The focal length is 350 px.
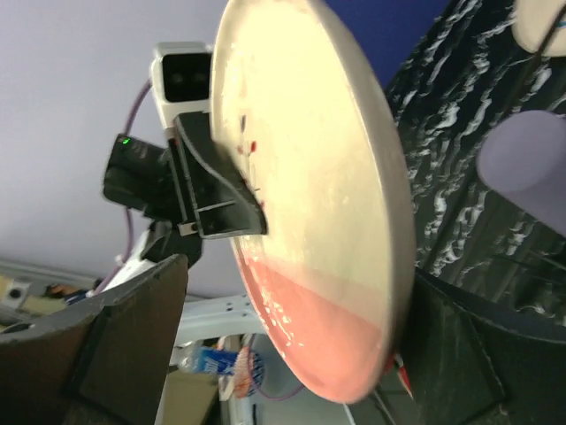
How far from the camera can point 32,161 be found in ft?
2.17

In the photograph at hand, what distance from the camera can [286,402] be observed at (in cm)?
71.4

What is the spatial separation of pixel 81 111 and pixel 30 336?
69.7cm

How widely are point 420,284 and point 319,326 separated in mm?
74

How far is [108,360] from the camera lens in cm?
8.5

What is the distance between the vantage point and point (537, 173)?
227 millimetres

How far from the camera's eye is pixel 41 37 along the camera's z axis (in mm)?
573

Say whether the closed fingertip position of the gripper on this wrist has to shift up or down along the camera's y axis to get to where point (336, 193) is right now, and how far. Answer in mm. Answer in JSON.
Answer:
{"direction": "up", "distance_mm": 28}

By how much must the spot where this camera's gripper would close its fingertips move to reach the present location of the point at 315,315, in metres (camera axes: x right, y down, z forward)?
(0.016, 0.030, 0.024)

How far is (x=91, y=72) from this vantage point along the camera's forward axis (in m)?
0.61

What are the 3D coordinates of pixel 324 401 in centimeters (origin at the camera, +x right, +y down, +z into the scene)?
(6.6, 32.6, 60.7)

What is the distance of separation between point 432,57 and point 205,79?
476 millimetres

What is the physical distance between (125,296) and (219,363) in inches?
34.26

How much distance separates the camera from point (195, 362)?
855mm

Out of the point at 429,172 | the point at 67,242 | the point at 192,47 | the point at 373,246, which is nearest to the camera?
the point at 373,246

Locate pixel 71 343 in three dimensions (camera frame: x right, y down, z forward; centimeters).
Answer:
(-4.4, 2.6, 7.1)

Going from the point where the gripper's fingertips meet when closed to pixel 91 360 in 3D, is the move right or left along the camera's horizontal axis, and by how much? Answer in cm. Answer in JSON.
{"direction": "left", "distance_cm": 4.2}

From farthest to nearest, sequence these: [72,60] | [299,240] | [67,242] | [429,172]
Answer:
[67,242], [72,60], [429,172], [299,240]

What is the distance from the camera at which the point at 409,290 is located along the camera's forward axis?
100 millimetres

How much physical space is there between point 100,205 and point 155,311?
2.324 feet

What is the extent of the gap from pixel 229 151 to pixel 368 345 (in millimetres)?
168

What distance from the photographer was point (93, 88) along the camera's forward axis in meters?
0.62

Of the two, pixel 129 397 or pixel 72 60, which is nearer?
pixel 129 397

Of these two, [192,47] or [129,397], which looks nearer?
[129,397]

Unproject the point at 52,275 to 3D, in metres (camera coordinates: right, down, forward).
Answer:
(-0.513, 0.130, 0.752)

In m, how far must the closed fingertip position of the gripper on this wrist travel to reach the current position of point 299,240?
0.03

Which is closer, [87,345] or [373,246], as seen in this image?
[87,345]
